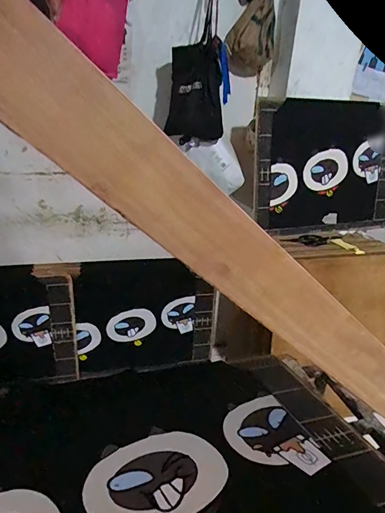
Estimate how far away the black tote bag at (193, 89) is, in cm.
155.6
